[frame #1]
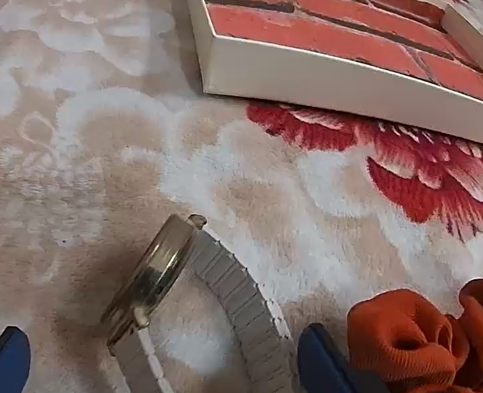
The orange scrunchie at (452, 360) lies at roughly 10.5 centimetres from the camera.
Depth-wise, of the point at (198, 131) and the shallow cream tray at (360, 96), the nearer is the point at (198, 131).
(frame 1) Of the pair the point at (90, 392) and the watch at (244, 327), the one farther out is the watch at (244, 327).
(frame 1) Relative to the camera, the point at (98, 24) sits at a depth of 24.2 centimetres.
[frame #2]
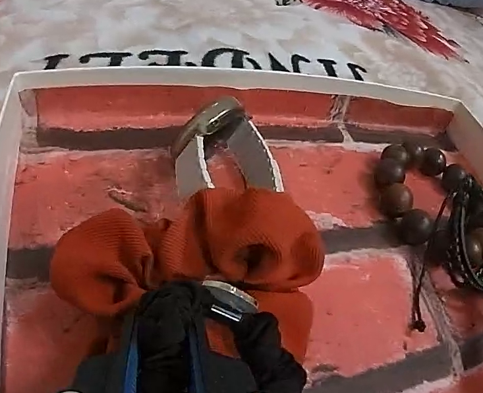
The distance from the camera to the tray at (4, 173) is 16.2 centimetres.
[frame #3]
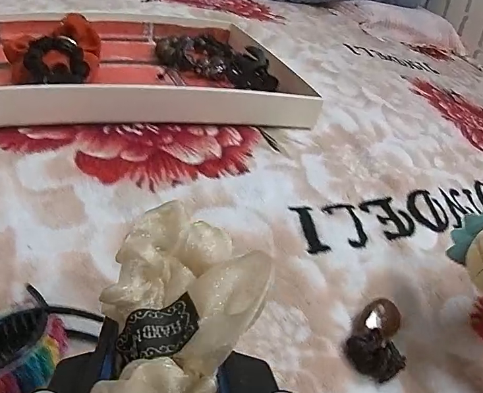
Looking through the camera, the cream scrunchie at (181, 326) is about 9.0 centimetres away.
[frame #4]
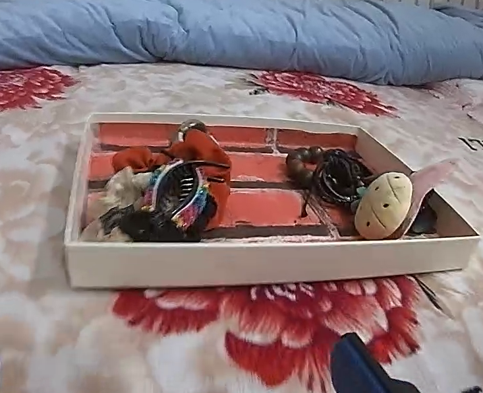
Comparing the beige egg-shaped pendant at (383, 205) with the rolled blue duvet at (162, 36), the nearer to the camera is the beige egg-shaped pendant.
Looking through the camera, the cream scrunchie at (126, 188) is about 26.8 centimetres away.
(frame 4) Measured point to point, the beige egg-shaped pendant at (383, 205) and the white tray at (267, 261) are 11.9 centimetres apart.
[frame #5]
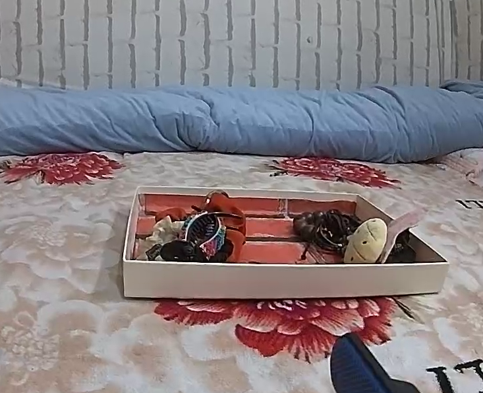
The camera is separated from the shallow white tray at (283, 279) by 34.8 centimetres.
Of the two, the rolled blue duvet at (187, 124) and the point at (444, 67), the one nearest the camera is the rolled blue duvet at (187, 124).
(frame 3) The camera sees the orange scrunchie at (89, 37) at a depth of 35.9 centimetres.
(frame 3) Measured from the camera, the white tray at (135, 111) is 31.6 centimetres away.
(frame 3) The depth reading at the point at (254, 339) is 18.9 centimetres.
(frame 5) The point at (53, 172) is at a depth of 70.9 centimetres.
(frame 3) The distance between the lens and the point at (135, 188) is 26.0 centimetres.
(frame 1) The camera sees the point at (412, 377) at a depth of 10.1 centimetres.
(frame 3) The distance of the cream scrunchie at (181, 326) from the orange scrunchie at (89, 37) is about 35.3 centimetres.
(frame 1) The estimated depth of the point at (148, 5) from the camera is 27.5 centimetres.
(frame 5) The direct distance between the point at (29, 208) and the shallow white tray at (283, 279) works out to 37.8 centimetres.
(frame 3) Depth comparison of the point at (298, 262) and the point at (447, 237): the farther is the point at (447, 237).
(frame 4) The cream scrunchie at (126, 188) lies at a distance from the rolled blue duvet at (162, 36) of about 59.9 centimetres.
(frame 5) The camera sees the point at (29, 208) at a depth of 51.7 centimetres.
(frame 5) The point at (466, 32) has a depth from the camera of 135.9 centimetres.
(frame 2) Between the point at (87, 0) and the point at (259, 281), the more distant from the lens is the point at (87, 0).
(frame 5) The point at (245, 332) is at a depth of 30.1 centimetres.
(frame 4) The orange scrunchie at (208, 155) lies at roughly 32.2 centimetres from the camera.
